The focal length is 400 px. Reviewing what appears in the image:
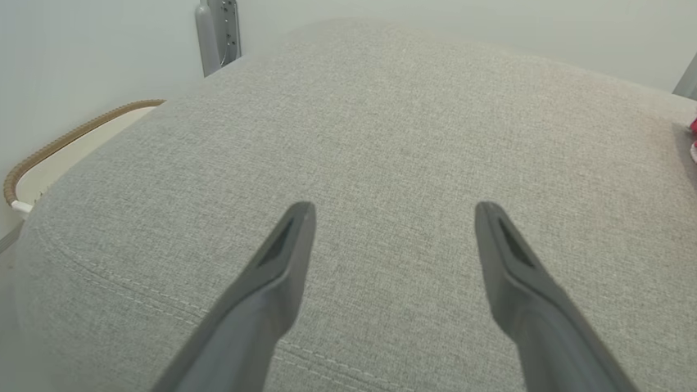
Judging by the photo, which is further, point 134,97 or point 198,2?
point 198,2

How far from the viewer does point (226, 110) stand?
0.33 m

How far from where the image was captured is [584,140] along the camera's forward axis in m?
0.32

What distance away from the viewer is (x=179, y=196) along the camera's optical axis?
25.5 cm

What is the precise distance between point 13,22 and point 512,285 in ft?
2.09

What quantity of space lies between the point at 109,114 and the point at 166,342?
1.868ft

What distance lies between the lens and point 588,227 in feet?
0.81

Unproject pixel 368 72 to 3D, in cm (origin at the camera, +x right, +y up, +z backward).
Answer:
(2.0, 12.1, -38.8)

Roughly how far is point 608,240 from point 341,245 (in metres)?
0.17

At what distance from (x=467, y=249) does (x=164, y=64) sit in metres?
0.73

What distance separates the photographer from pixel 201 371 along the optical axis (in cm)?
6.4

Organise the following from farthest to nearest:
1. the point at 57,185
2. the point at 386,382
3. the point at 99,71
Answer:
the point at 99,71 > the point at 57,185 > the point at 386,382

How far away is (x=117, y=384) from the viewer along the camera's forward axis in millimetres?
238

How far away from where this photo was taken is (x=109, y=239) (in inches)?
9.49

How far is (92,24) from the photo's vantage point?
594 millimetres

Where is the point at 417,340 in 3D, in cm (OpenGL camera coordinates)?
(3.6, -7.5, -20.4)

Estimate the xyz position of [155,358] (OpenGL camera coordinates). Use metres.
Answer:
(-0.105, -0.088, -0.224)

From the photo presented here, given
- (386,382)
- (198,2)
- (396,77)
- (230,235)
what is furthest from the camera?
(198,2)

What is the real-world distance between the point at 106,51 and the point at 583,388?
74.8 cm

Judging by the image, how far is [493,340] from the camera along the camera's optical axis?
0.20 metres

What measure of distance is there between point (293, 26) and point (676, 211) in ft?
2.77

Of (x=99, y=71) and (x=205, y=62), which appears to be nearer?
(x=99, y=71)

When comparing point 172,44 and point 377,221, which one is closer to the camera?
point 377,221
